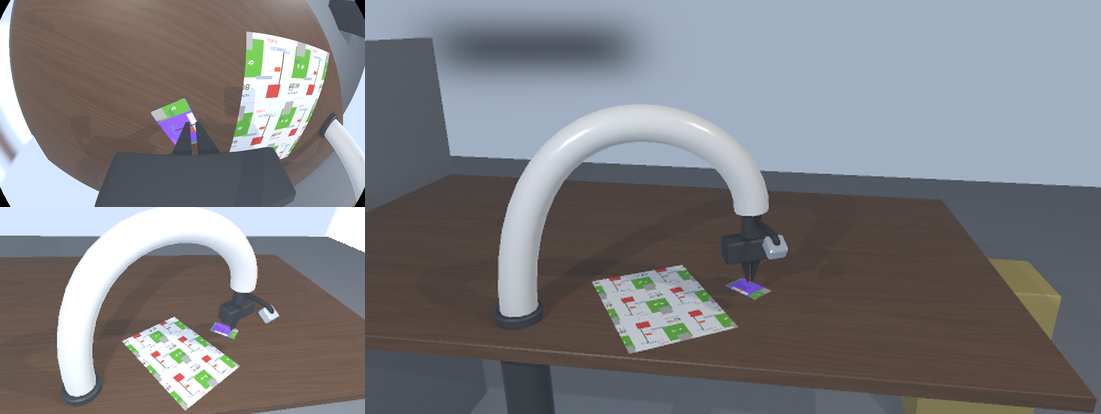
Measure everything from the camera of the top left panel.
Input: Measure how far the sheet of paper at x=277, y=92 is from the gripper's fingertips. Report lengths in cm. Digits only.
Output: 14.2
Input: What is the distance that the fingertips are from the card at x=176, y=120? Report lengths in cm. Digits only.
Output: 5.1
